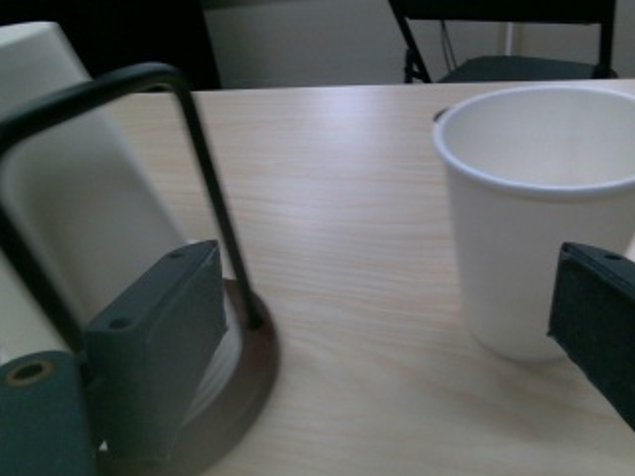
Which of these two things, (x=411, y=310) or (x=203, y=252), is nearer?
(x=203, y=252)

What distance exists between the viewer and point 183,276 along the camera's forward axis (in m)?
0.082

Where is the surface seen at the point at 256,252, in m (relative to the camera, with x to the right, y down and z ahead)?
(-0.036, 0.009, 0.263)

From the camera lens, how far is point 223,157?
0.379 metres

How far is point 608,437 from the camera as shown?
0.457 feet

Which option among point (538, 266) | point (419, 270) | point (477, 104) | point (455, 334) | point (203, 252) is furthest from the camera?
point (419, 270)

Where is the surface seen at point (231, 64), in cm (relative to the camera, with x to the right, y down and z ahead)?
(-34.2, -69.5, 174.8)

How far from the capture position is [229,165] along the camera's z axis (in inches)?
14.41

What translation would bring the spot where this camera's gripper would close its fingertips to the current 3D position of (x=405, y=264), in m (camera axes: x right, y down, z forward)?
(0.031, 0.008, 0.119)

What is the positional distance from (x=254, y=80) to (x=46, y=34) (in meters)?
1.745

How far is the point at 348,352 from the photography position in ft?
0.629

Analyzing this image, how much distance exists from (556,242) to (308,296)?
0.129m

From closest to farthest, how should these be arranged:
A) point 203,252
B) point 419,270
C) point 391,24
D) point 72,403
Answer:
1. point 72,403
2. point 203,252
3. point 419,270
4. point 391,24

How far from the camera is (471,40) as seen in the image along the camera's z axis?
1.357 meters

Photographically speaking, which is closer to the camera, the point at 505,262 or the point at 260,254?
the point at 505,262

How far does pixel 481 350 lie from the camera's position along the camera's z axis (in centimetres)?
17.9

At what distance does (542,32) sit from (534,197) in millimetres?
1458

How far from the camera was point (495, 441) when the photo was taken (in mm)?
146

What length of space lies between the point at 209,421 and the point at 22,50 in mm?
132

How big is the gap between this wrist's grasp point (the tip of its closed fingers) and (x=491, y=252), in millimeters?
51

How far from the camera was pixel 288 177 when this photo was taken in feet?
1.088

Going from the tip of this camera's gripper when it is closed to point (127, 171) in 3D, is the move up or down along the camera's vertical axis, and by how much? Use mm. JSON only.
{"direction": "up", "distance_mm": 27}

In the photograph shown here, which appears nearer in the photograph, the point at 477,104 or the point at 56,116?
the point at 56,116

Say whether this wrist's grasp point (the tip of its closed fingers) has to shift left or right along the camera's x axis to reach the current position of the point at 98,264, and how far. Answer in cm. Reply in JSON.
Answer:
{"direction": "left", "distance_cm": 8.0}

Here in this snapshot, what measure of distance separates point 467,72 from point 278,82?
2.786 feet

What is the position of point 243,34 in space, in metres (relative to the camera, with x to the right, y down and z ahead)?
(-0.279, -0.772, 1.653)

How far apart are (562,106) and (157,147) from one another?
0.361 meters
